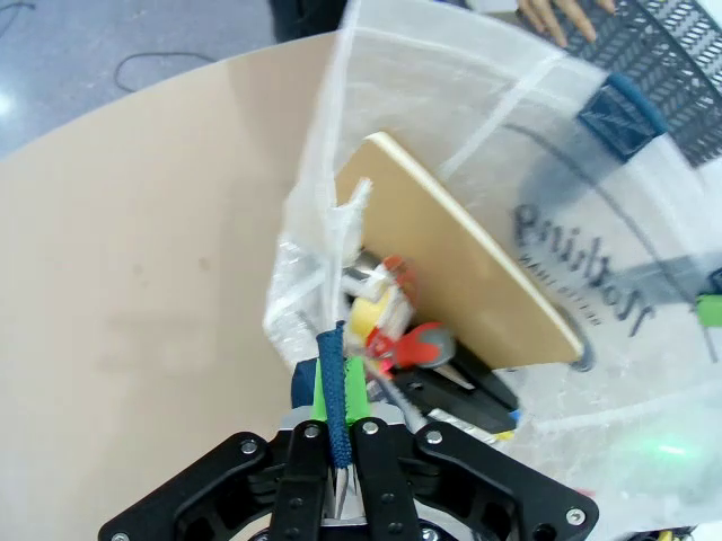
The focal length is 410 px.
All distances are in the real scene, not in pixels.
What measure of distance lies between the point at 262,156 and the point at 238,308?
0.456 feet

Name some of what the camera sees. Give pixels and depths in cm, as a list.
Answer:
- yellowish pack (369, 318): 19.9 cm
- tan flat board (452, 264): 19.9 cm

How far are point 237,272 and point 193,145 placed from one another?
0.414ft

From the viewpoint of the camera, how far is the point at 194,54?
1235 mm

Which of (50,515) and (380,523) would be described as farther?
(50,515)

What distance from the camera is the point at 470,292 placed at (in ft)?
0.681

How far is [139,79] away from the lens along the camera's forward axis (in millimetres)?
1170

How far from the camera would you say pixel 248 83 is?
35.1cm

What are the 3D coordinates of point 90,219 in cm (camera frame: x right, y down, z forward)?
(-24.7, -6.4, 30.0)

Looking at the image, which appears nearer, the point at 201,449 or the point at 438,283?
the point at 438,283

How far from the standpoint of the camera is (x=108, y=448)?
0.280 meters

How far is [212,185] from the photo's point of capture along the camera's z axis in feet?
1.093

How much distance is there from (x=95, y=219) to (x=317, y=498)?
33.6cm

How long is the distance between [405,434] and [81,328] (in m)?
0.311

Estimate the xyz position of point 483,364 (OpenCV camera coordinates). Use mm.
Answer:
(71, 46, 244)

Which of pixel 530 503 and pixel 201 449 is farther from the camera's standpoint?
pixel 201 449

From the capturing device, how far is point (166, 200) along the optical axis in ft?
1.053

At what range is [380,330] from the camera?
20.1 cm
